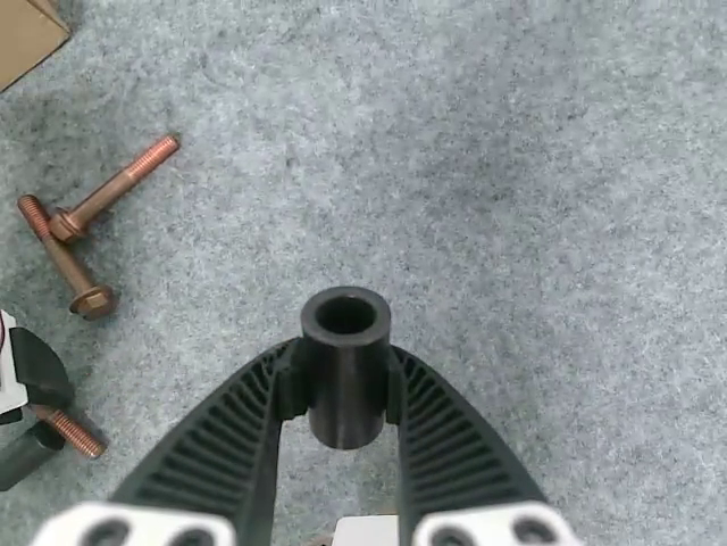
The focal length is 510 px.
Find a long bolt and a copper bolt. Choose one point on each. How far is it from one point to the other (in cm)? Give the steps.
Long bolt: at (69, 429), depth ≈ 25.4 cm
Copper bolt: at (69, 224), depth ≈ 25.5 cm
Gap in the image plane ≈ 10.1 cm
Depth gap = 25.5 - 25.4 = 0.1 cm
Total distance = √(gap in the image plane² + depth gap²) = √(10.1² + 0.1²) = 10.1 cm
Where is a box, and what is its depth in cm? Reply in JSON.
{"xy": [34, 31], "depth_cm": 25.5}
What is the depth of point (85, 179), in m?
0.27
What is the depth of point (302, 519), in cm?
25.4
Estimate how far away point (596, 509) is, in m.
0.25
